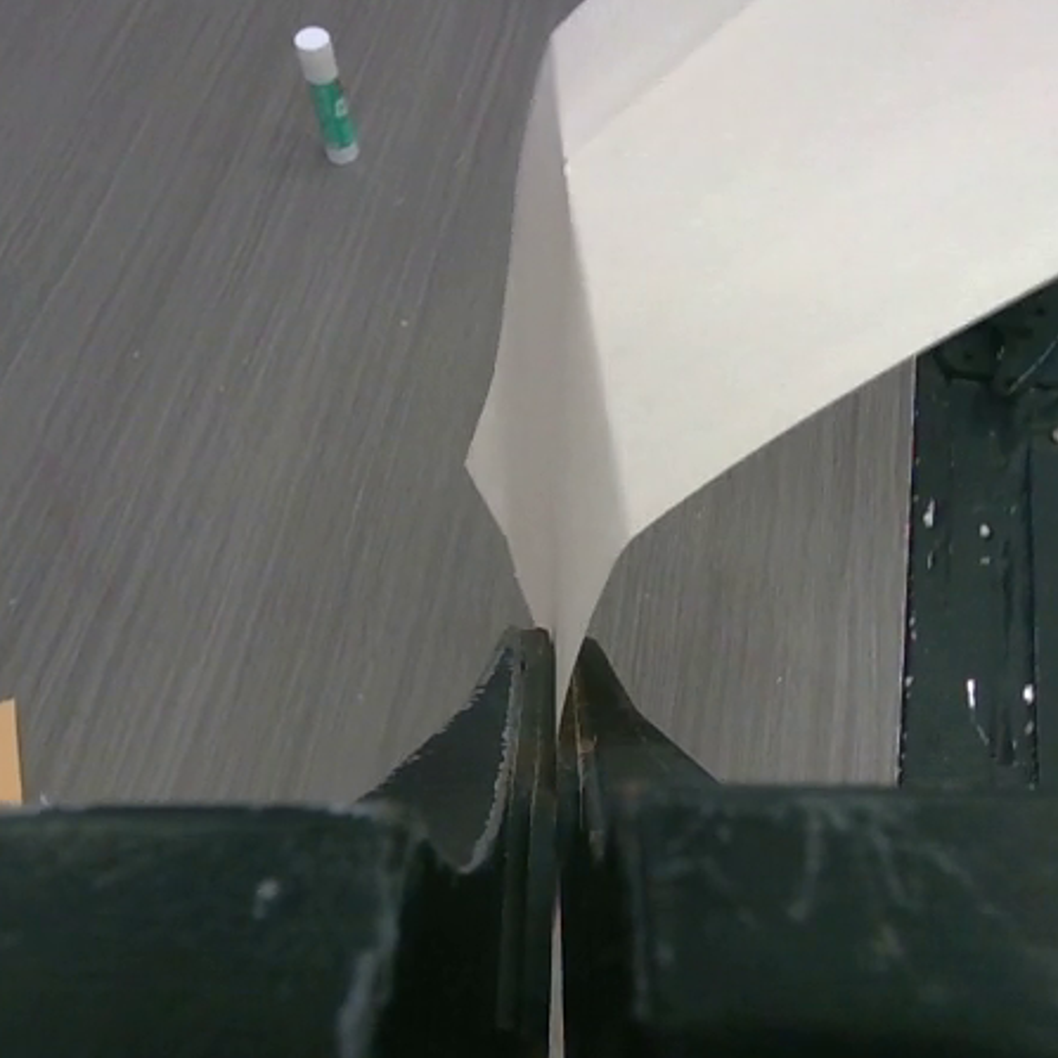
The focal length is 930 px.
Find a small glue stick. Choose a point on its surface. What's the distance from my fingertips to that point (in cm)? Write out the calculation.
Where the fingertips would meet: pixel (551, 653), depth ≈ 14.9 cm
Small glue stick: pixel (315, 48), depth ≈ 51.6 cm
Forward = object depth - fingertip depth = 51.6 - 14.9 = 36.7 cm
Right of the fingertips ≈ -14.0 cm
Down from the fingertips ≈ -29.3 cm
Total distance = √(forward² + right² + down²) = √(36.7² + (-14.0)² + (-29.3)²) = 49.0 cm
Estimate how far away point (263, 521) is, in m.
0.477
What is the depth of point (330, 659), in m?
0.445
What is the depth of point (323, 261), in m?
0.554
